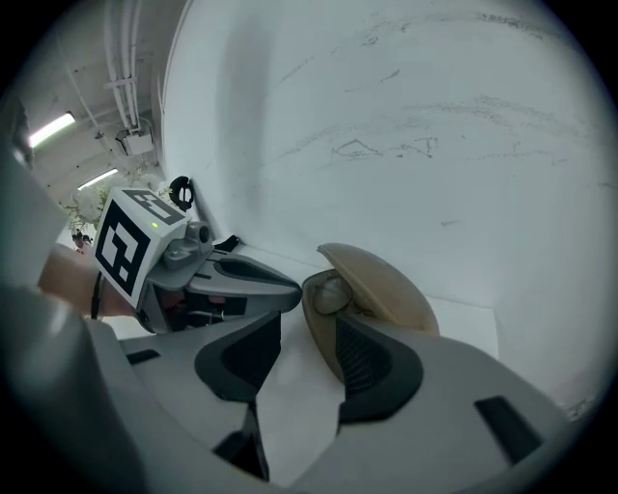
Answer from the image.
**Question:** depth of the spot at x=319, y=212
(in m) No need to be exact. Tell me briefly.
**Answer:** The spot at x=319, y=212 has a depth from the camera of 0.22 m.

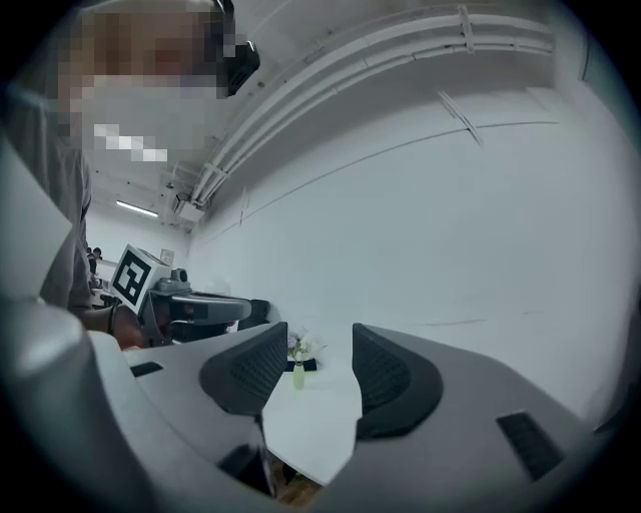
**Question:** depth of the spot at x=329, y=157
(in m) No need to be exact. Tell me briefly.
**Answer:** The spot at x=329, y=157 has a depth from the camera of 1.15 m.

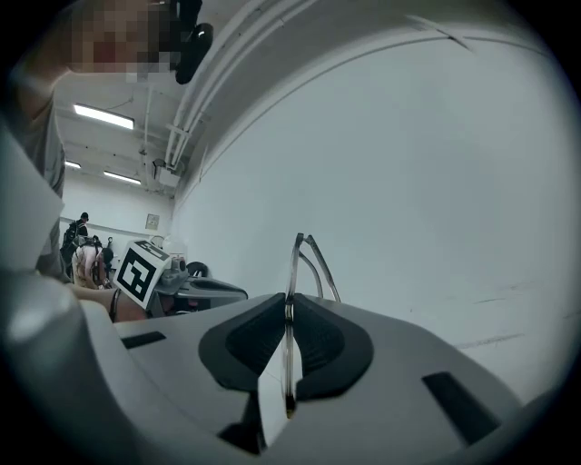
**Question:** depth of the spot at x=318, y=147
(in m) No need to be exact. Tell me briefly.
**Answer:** The spot at x=318, y=147 has a depth from the camera of 0.42 m.

